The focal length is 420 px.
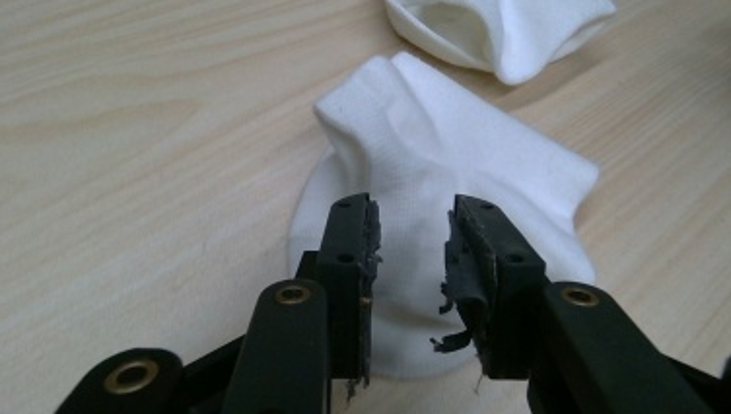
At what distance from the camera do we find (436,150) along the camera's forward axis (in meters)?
0.116

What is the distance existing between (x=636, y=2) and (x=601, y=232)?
6.06 inches

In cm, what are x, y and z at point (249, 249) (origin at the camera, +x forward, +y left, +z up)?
(12.6, 3.4, -1.3)

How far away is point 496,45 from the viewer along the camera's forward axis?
153mm

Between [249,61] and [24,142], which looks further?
[249,61]

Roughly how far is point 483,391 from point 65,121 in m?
0.153

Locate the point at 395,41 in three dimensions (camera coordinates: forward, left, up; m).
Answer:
(0.179, -0.013, 0.070)

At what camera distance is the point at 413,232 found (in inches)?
4.11

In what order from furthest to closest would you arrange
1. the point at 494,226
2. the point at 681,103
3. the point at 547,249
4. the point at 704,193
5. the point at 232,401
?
the point at 681,103
the point at 704,193
the point at 547,249
the point at 494,226
the point at 232,401

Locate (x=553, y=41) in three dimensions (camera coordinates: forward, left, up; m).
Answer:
(0.164, -0.074, 0.065)

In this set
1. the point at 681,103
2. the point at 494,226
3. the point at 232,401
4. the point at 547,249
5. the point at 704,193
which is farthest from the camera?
the point at 681,103

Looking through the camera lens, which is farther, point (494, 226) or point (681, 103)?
point (681, 103)

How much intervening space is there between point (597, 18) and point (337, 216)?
159mm

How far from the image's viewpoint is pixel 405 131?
0.384 ft

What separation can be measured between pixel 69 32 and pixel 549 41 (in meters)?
0.181

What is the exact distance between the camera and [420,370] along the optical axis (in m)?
0.115

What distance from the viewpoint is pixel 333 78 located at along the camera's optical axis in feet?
0.536

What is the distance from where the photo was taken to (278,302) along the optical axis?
67 mm

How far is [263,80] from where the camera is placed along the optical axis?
0.158 meters

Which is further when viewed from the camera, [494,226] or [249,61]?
[249,61]

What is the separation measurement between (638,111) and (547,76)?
0.139 feet

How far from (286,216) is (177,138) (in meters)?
0.046

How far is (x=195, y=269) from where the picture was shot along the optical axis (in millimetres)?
121
